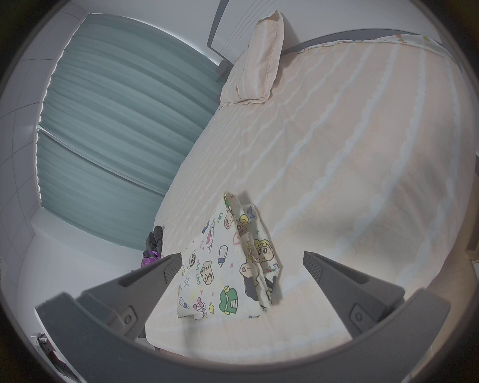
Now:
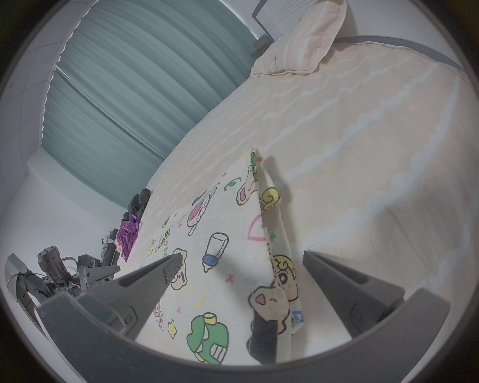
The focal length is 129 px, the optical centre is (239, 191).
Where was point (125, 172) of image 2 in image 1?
[130, 214]
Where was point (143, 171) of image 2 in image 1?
[146, 210]
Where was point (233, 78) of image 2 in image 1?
[207, 107]
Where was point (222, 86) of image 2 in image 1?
[199, 116]
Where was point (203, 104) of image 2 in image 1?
[186, 137]
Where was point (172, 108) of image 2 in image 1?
[159, 147]
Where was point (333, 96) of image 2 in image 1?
[281, 128]
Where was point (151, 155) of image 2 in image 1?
[150, 194]
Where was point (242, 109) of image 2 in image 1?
[222, 143]
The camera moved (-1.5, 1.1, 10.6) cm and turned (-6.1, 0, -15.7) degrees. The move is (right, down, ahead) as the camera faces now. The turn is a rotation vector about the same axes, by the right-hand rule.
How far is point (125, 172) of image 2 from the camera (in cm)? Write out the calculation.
In image 1: (130, 214)
Lens distortion: too large to triangulate
Estimated depth ≈ 154.1 cm
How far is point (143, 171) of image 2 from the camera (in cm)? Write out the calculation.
In image 1: (146, 210)
Lens distortion: too large to triangulate
Estimated depth ≈ 160.5 cm
